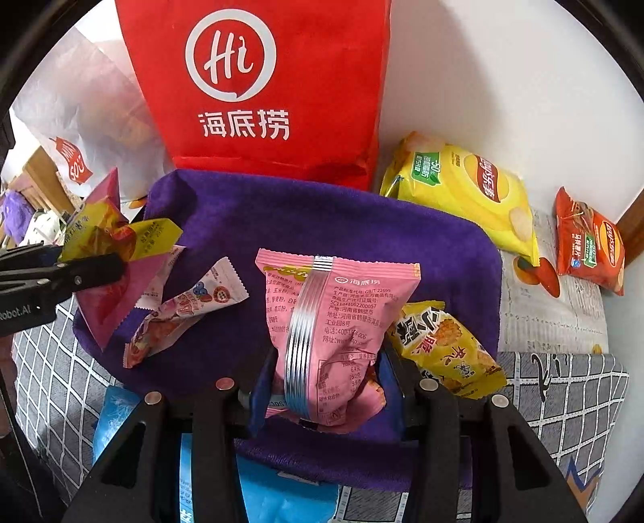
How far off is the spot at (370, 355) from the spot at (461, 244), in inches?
5.7 in

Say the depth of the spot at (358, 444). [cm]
13.2 cm

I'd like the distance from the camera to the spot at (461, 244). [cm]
18.6 cm

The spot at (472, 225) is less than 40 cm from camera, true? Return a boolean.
True

